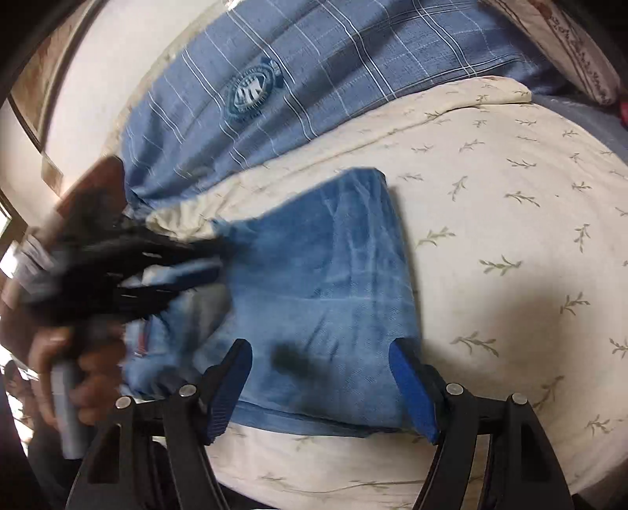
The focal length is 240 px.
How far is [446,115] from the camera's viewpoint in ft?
0.691

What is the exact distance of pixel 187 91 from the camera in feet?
1.257

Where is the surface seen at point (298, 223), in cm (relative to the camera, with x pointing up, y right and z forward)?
(4.3, -1.7, 19.7)

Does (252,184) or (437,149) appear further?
(252,184)

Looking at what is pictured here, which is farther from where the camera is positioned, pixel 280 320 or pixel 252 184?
pixel 252 184

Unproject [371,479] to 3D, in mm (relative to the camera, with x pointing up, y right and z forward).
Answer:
(-115, 30, 98)

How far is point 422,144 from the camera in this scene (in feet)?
0.686

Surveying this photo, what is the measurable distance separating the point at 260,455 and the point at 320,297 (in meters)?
0.129

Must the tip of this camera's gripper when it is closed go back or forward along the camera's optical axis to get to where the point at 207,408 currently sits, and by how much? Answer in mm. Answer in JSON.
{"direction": "back", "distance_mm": 63}

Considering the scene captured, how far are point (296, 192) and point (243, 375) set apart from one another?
0.814 ft

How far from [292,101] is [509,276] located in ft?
1.413

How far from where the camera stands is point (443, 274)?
0.134 m

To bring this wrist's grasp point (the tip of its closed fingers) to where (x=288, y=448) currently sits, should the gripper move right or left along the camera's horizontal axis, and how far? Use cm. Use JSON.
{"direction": "left", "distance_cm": 2.2}

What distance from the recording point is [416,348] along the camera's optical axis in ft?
0.377

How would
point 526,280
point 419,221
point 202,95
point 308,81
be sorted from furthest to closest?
point 202,95 → point 308,81 → point 419,221 → point 526,280

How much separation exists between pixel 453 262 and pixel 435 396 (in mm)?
92

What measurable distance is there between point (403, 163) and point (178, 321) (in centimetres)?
30.1

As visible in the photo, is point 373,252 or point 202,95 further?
point 202,95

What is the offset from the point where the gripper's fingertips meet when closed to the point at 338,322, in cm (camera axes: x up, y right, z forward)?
(0.9, 1.1, 1.1)

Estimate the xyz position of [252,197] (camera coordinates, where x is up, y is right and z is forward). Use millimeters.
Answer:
(137, -116, 392)

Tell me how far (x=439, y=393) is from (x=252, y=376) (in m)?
0.125

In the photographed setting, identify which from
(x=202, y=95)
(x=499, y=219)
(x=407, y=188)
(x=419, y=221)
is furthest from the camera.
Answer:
(x=202, y=95)

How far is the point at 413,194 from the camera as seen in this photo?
181 millimetres

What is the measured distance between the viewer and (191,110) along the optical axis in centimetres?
41.4

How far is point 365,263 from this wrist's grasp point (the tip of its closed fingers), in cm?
5.5

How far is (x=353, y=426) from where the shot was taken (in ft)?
0.363

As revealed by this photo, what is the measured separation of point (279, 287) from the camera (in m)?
0.186
